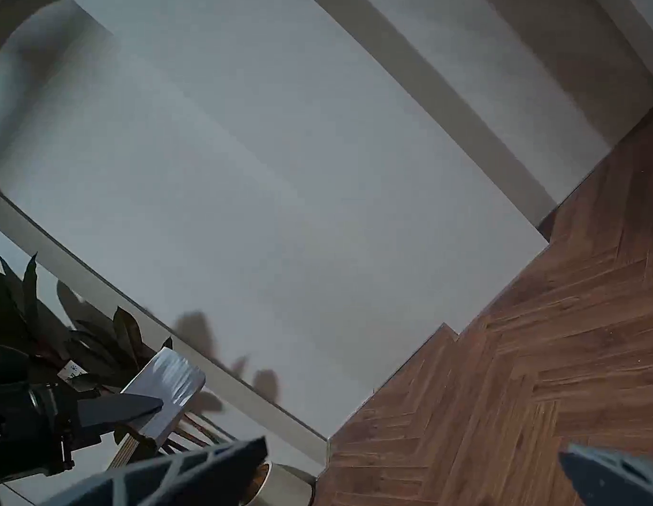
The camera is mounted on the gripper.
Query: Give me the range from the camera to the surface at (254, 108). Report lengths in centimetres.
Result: 157.7
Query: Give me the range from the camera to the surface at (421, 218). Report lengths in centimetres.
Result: 162.2
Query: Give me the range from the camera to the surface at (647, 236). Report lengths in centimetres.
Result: 115.9
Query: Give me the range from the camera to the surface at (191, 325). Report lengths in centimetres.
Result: 196.0
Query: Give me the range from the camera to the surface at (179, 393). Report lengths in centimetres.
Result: 47.2
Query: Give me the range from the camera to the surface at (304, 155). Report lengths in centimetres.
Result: 159.9
